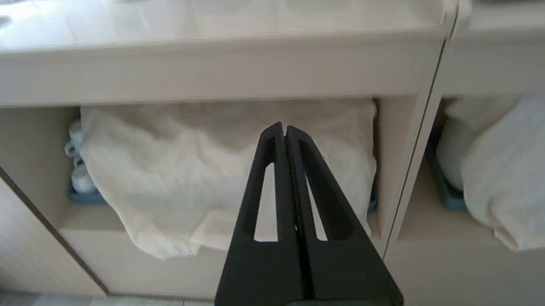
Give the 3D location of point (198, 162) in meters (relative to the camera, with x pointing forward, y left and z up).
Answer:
(0.797, 0.170, -0.021)

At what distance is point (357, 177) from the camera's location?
30.66 inches

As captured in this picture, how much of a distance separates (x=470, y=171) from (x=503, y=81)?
295 millimetres

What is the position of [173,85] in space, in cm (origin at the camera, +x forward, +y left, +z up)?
(53.3, 15.4, 10.5)

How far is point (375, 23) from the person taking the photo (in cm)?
46.6

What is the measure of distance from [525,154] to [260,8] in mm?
578

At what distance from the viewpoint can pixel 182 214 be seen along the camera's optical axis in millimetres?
861

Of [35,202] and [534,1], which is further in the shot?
[35,202]

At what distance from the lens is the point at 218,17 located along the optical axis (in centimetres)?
52.7

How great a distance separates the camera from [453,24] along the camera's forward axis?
0.439 meters

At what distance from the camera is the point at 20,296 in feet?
3.806

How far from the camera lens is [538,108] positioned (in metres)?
0.639

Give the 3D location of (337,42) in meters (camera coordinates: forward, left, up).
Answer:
(0.466, -0.086, 0.147)

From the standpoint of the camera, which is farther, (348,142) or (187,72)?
(348,142)

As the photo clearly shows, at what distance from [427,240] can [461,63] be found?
0.450 meters

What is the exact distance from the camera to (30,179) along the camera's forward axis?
0.790 meters

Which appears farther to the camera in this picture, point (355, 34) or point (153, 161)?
point (153, 161)

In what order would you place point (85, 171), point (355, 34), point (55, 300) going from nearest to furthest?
point (355, 34) < point (85, 171) < point (55, 300)

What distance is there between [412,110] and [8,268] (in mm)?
1215

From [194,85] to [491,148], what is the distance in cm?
57.7

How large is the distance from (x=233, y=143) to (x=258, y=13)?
12.46 inches

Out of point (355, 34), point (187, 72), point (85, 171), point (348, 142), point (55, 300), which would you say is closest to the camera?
point (355, 34)

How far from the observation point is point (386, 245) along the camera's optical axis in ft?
2.636
